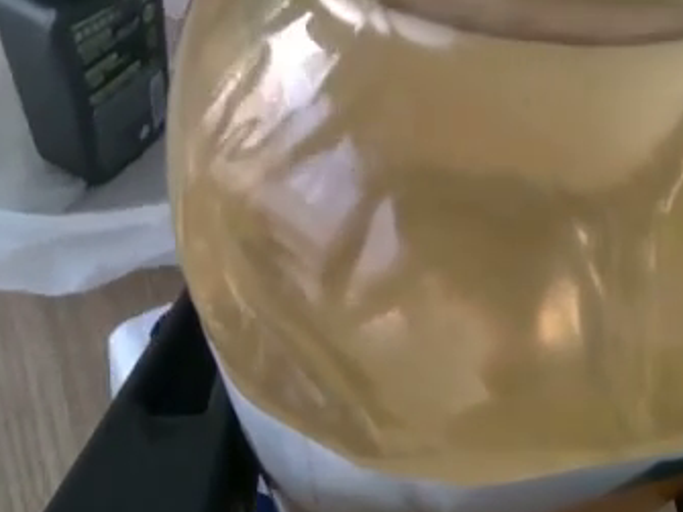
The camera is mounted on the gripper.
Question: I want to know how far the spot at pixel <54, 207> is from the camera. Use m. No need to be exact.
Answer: 0.32 meters, roughly.

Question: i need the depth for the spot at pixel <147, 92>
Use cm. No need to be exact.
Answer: Roughly 32 centimeters from the viewpoint.

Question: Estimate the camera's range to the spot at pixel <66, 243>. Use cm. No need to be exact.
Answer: 25 centimeters or so.

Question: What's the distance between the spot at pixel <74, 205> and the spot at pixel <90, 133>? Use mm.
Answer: Around 37 millimeters, point to point.

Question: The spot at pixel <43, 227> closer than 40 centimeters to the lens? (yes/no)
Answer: Yes.

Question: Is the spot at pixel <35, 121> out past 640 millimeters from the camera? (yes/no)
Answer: No.

